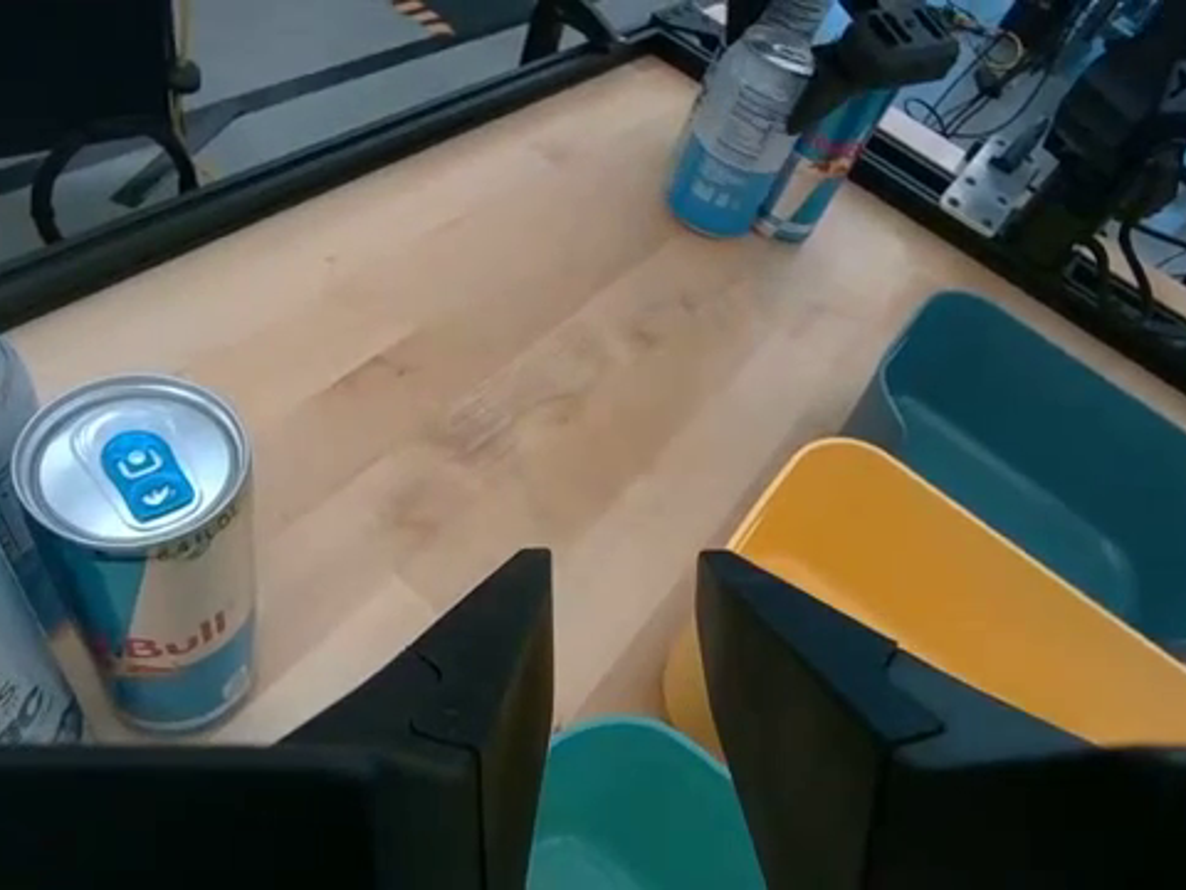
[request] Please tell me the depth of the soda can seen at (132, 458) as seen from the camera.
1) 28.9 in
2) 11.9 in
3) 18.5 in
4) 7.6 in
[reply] 4
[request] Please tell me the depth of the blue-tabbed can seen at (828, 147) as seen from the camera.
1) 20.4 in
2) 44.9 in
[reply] 1
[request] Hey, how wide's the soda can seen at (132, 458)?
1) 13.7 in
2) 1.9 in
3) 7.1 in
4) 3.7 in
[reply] 2
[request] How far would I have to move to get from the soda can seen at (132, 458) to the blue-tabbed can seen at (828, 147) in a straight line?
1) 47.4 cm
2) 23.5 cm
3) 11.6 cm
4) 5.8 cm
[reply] 1
